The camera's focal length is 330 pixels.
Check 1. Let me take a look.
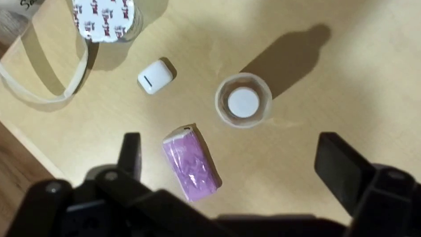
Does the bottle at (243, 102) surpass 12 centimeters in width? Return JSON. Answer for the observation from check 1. {"estimate": false}
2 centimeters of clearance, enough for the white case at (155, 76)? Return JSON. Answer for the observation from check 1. {"estimate": false}
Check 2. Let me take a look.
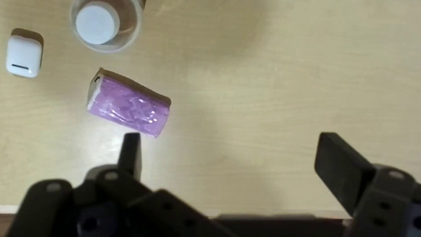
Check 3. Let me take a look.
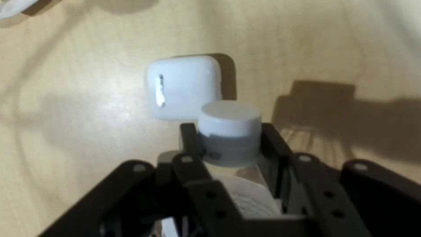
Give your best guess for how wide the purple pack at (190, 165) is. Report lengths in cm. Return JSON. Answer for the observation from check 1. {"estimate_cm": 6.7}
